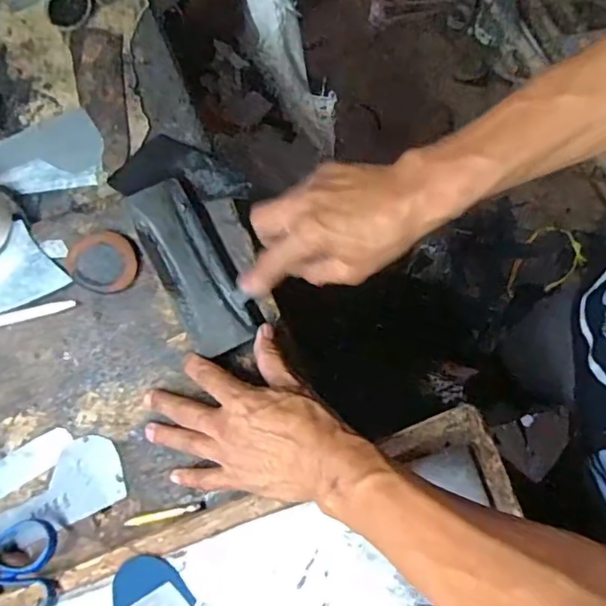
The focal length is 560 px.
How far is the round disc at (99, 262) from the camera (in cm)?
46.2
